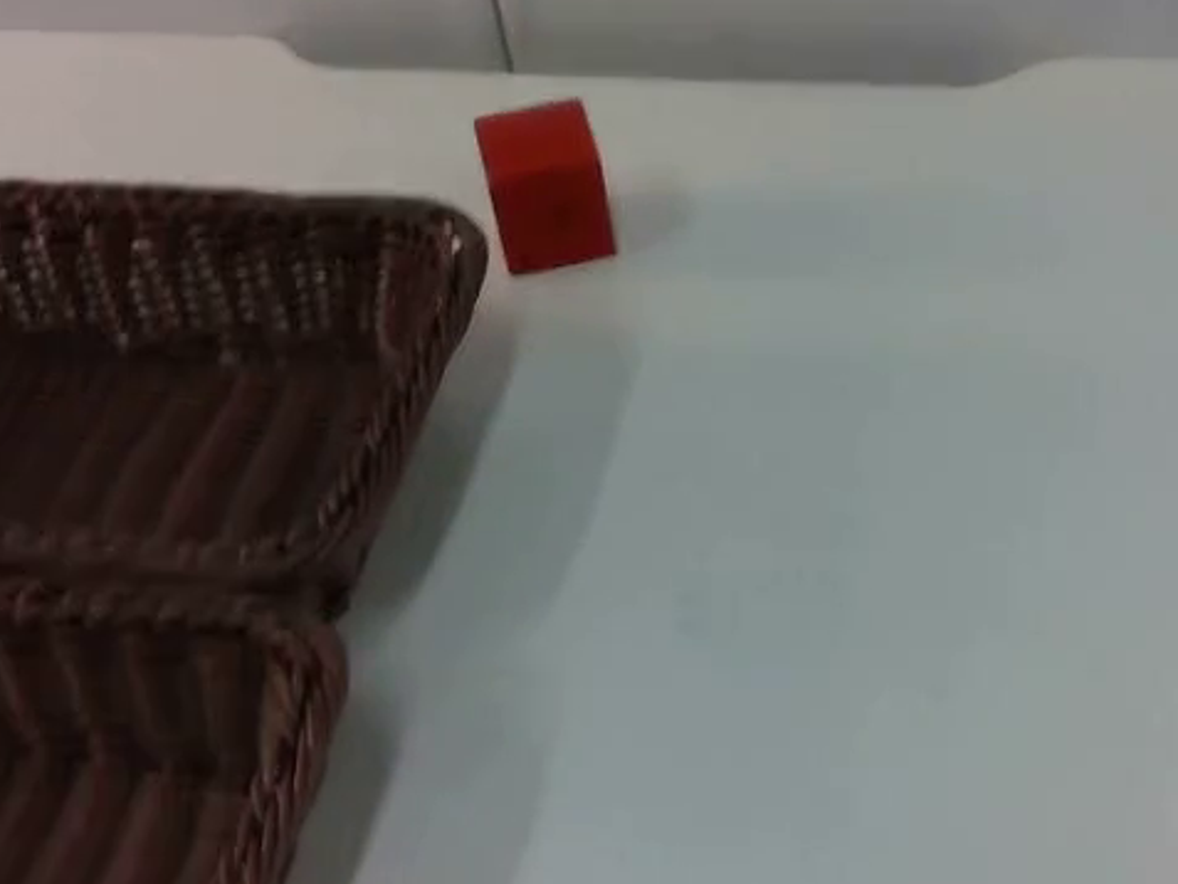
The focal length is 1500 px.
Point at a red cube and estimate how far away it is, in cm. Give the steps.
Position in the image: (547, 186)
Opposite edges: (530, 110), (563, 265)
Size in pixels = √((563 - 530)² + (265 - 110)²) = 158 px
Physical size ≈ 6.6 cm
Depth = focal length × physical size / size in pixels = 1500 × 6.6 / 158 = 62.7 cm
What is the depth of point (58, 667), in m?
0.47
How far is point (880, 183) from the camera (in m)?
0.69
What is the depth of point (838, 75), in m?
0.77
